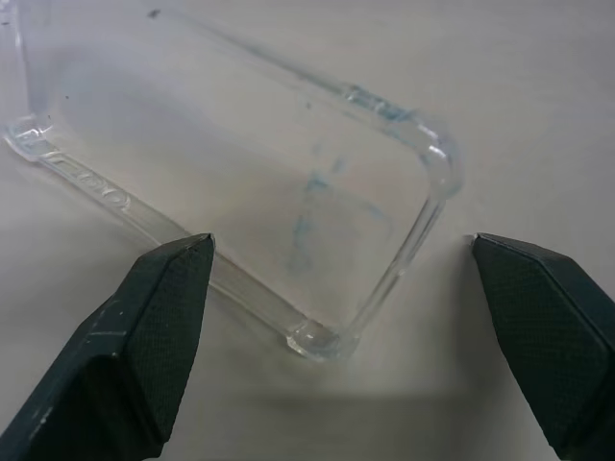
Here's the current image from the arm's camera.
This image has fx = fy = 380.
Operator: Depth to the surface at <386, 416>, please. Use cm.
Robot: The distance from the camera to the surface at <386, 416> is 8.9 cm.
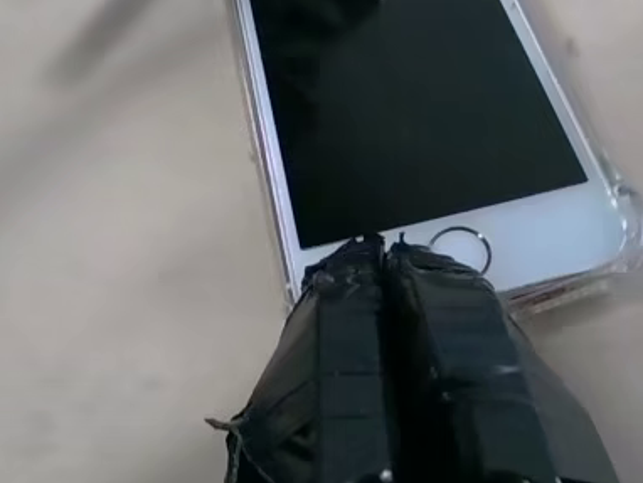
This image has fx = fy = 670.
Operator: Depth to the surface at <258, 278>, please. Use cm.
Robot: The distance from the camera to the surface at <258, 278> is 11.6 cm.
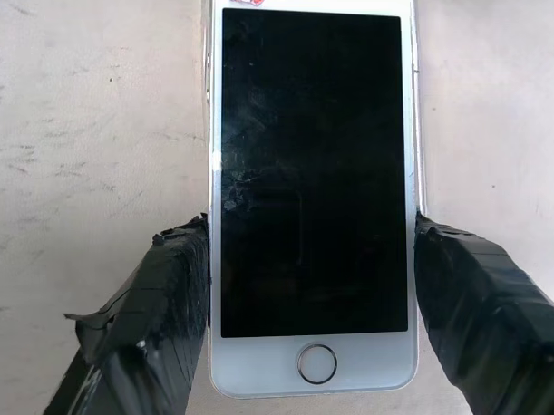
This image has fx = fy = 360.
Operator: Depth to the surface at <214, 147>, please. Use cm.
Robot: The distance from the camera to the surface at <214, 147> is 9.3 cm.
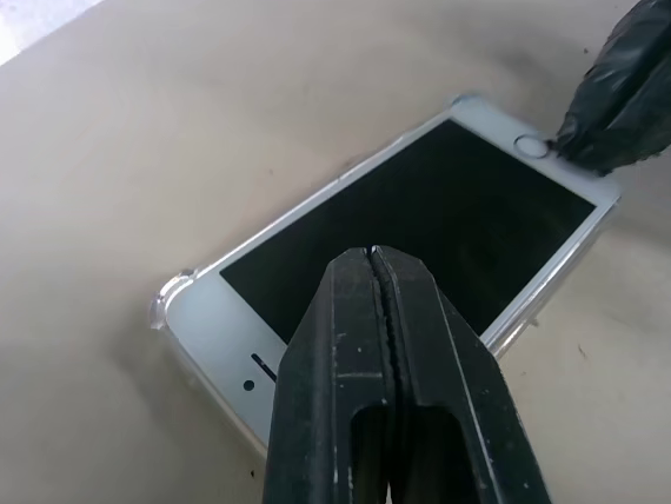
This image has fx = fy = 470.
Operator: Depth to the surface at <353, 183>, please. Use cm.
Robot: The distance from the camera to the surface at <353, 183> is 13.2 cm.
